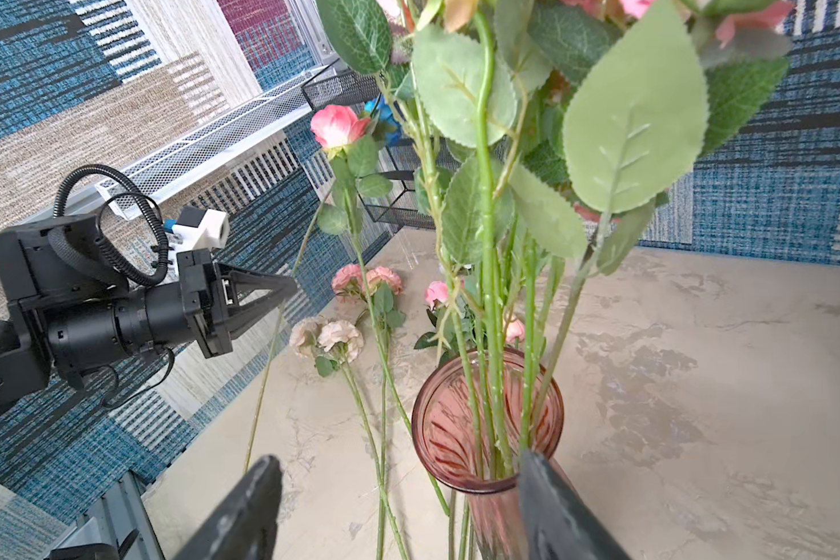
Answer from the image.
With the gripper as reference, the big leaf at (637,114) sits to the right.
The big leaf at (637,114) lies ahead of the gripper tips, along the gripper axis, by 0.074 meters.
